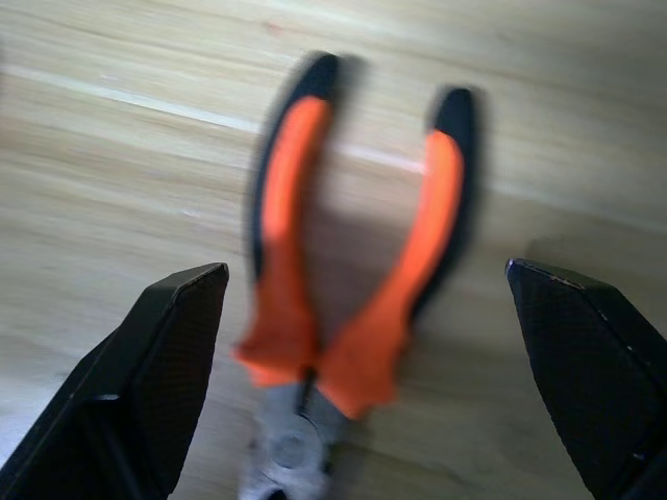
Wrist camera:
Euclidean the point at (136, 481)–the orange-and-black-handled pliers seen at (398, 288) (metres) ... 0.07
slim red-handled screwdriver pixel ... Not in the image.
